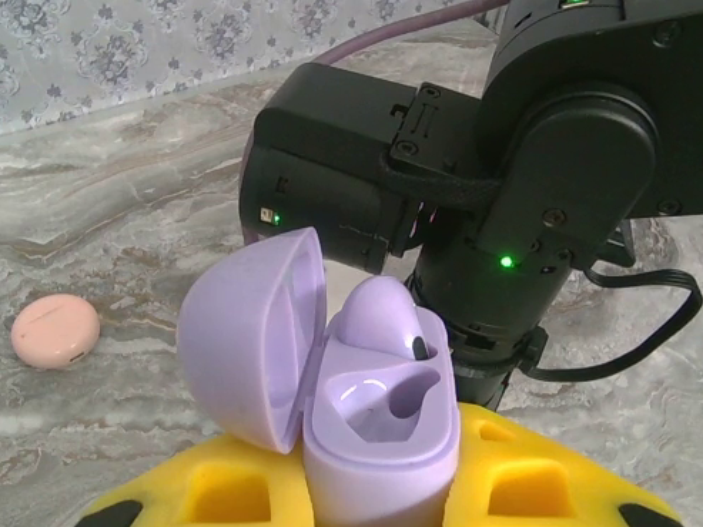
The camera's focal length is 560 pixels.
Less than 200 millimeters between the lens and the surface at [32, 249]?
no

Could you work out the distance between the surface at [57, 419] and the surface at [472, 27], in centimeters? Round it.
About 68 centimeters.

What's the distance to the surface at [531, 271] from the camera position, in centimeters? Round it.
I'd say 18 centimeters.

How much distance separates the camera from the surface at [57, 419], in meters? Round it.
Maybe 0.33 meters.

